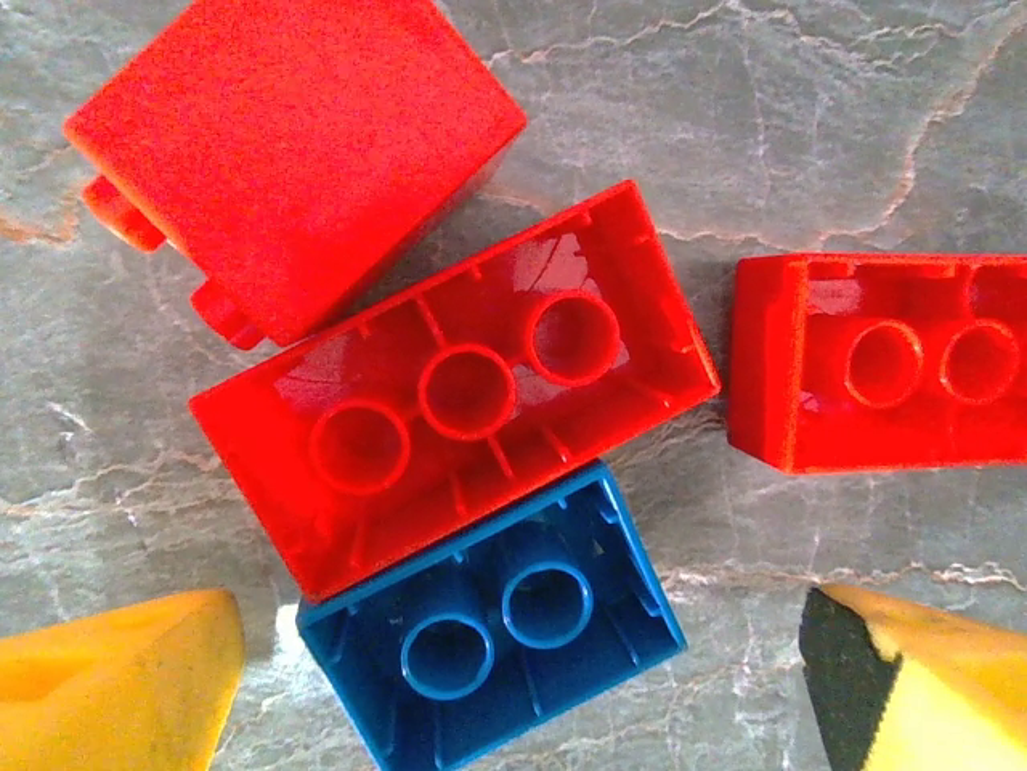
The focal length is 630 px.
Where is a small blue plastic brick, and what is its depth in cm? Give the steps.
Location: (533, 611)
Edge pixels: (344, 703), (645, 556)
Size in the image = √((645 - 344)² + (703 - 556)²) = 335 px
True size ≈ 4.7 cm
Depth = focal length · true size / size in the image = 630 · 4.7 / 335 = 8.8 cm
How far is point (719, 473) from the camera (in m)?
0.114
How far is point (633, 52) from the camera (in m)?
0.101
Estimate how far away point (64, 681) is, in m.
0.067
